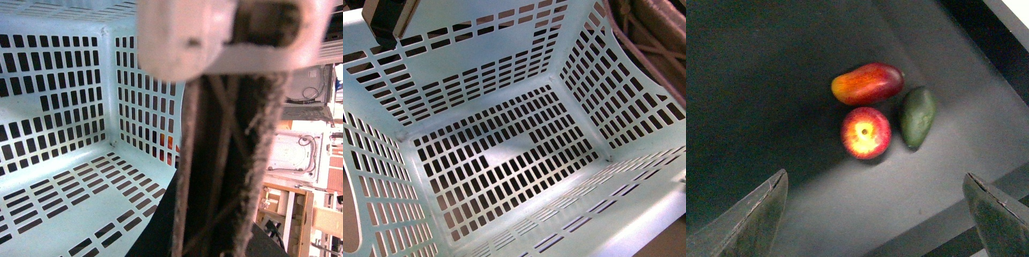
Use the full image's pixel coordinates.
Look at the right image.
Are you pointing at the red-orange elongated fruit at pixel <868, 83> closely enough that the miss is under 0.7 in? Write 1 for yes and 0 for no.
0
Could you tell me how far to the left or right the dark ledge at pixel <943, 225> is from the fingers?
4.8 in right
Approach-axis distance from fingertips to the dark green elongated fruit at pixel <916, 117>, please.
8.2 in
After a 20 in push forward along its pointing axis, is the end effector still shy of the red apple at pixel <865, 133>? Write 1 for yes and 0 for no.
0
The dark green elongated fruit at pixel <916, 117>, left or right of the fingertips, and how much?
3.1 in right
